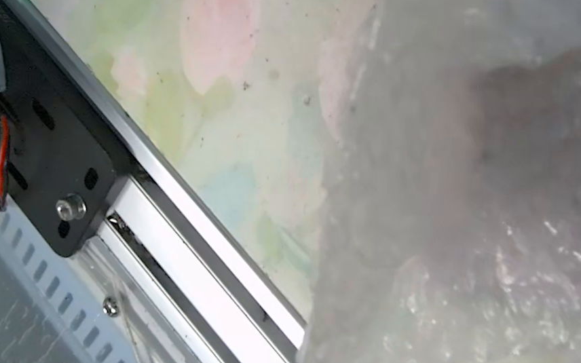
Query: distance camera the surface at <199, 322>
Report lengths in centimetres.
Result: Estimated at 20.9 centimetres.
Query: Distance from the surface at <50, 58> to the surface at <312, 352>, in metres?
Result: It comes to 0.163 metres.
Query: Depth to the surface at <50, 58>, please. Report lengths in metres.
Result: 0.199 metres or so.
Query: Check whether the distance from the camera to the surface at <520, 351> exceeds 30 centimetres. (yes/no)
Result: no
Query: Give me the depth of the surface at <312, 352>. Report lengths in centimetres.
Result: The depth is 17.9 centimetres.
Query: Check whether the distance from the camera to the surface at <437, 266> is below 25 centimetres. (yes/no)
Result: yes
